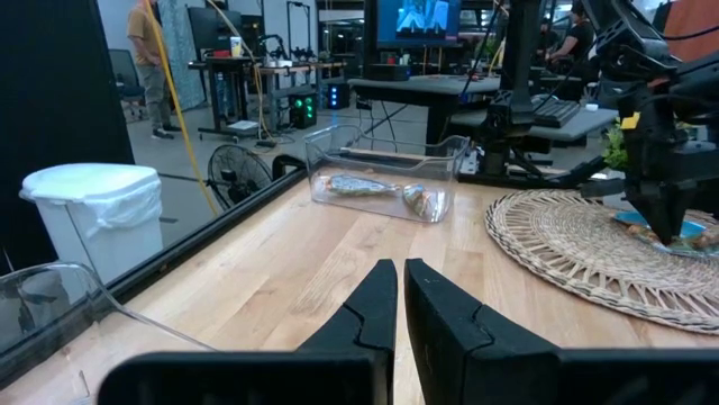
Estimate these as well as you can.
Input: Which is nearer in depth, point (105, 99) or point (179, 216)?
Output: point (105, 99)
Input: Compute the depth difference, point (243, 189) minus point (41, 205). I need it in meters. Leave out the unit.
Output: 0.62
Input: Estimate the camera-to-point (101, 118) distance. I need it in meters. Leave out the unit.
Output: 1.93
